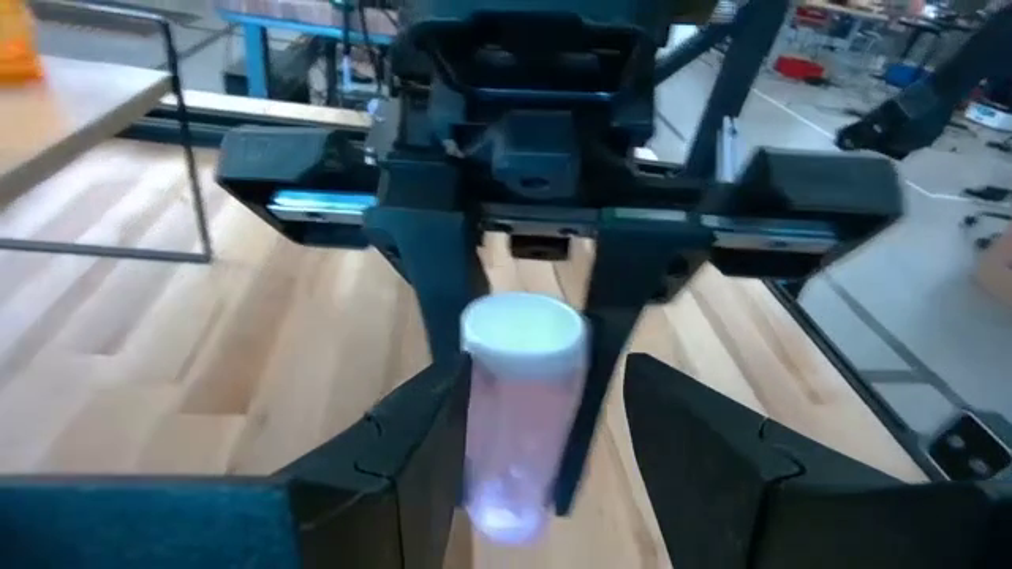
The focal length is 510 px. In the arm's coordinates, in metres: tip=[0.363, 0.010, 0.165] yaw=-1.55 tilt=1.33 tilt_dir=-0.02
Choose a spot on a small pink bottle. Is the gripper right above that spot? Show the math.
Small pink bottle: pixel (514, 427)
Spot straight below the gripper: (552, 390)
Gap right in the picture ≈ -0.006 m
Gap up in the picture ≈ 0.001 m
Picture right, in the arm's axes = (cos(yaw), sin(yaw)) = (cos(-1.55), sin(-1.55)) = (0.021, -1.000)
Picture up, in the arm's axes = (-sin(yaw), cos(yaw)) = (1.000, 0.021)
Move = gap right × picture right + gap up × picture up = -0.006 × (0.021, -1.000) + 0.001 × (1.000, 0.021) = (0.001, 0.006) m
Goal = tip + move = (0.363, 0.010) + (0.001, 0.006) = (0.364, 0.016) m
Length of the move = √(0.001² + 0.006²) = 0.006 m
Lined up (within 0.02 m)? 0.006 < 0.02, so yes
